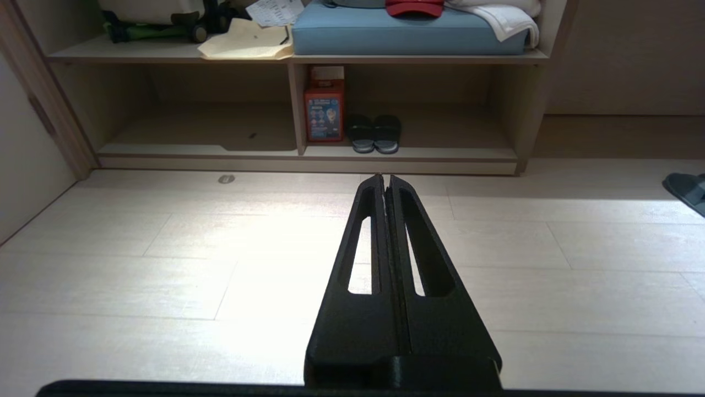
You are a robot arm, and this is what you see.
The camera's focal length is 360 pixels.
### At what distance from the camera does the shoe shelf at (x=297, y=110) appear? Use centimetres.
122.3 centimetres

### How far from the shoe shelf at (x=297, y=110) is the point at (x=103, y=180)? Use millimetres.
798 millimetres

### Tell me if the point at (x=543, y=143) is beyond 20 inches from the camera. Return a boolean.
true

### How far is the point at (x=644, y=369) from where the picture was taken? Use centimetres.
75.9 centimetres

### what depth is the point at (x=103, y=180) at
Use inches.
52.8 inches

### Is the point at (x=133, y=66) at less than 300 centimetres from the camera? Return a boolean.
true

